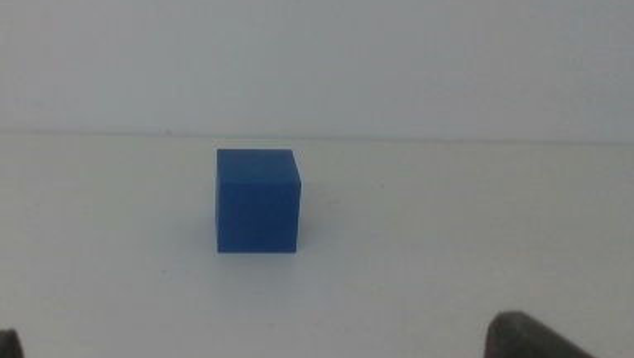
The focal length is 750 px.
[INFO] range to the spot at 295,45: 0.618 m
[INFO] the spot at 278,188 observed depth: 0.464 m
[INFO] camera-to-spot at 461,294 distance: 0.464 m
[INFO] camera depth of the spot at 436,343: 0.418 m
